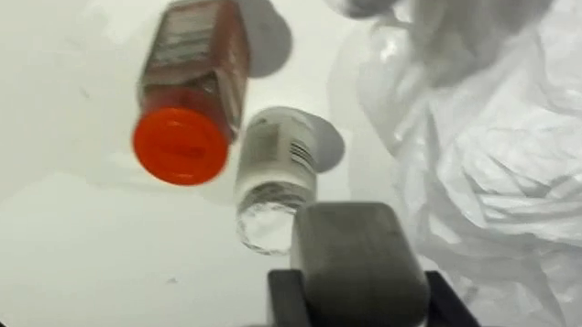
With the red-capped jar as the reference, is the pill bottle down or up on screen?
Down.
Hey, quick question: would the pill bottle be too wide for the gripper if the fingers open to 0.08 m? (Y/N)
N.
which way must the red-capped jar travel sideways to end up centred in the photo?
Right.
